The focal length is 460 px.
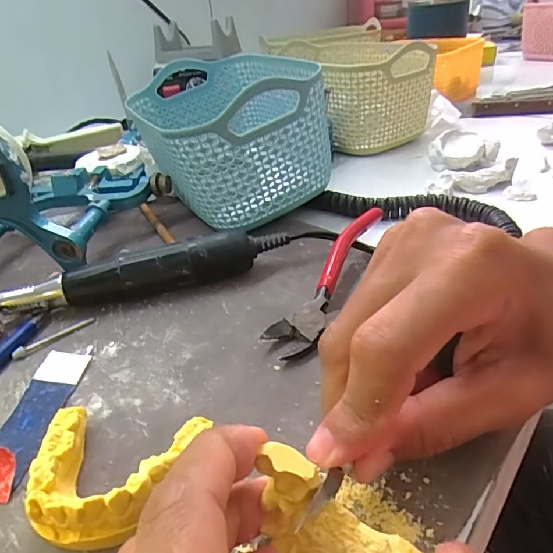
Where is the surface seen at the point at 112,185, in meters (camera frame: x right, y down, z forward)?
(-0.127, -0.071, 0.356)

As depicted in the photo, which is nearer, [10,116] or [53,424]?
[53,424]

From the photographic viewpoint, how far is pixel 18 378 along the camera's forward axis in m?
0.22

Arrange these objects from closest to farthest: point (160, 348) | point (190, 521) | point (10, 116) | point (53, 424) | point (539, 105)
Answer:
point (190, 521) → point (53, 424) → point (160, 348) → point (539, 105) → point (10, 116)

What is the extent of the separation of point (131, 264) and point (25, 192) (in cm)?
7.8

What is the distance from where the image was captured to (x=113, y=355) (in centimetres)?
22.9

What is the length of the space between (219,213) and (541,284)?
21.3 cm

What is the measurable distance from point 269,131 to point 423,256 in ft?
0.55

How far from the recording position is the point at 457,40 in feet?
2.04

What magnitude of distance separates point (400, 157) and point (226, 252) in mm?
246

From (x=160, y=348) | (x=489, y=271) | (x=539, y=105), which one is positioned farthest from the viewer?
(x=539, y=105)

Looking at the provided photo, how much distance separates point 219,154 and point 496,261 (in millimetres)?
191

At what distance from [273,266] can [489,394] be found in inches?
6.41

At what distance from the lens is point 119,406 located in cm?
19.9

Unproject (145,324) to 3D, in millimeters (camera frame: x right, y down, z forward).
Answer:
(-71, 26, 248)

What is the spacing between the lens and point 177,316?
251mm

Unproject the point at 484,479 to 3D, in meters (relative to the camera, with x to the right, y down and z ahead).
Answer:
(0.071, 0.069, 0.155)

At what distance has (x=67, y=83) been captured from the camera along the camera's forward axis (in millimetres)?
738

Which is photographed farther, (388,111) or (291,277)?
(388,111)

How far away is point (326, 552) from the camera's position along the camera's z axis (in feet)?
0.42

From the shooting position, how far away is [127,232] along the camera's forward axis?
353mm

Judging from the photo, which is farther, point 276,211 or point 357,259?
point 276,211

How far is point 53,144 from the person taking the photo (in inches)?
19.40
